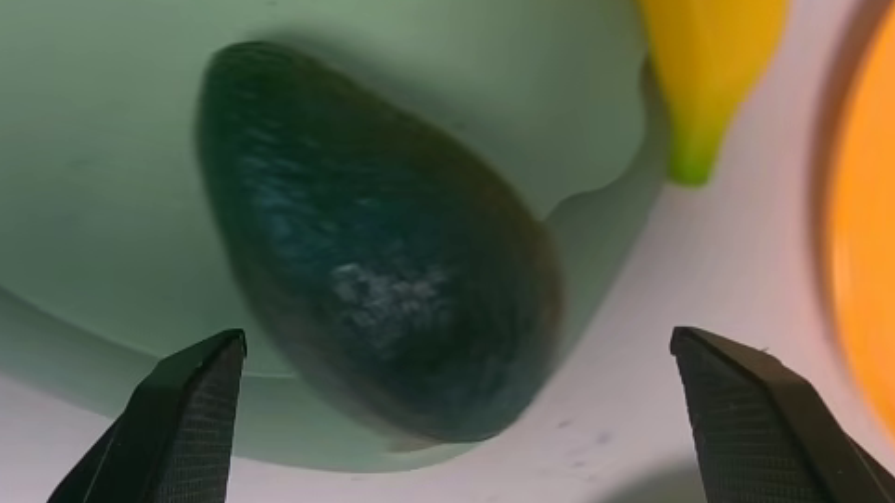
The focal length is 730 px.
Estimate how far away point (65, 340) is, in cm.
17.3
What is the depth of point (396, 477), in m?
0.20
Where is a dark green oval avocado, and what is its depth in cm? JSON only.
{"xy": [392, 264], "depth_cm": 13.5}
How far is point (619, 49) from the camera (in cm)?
18.8
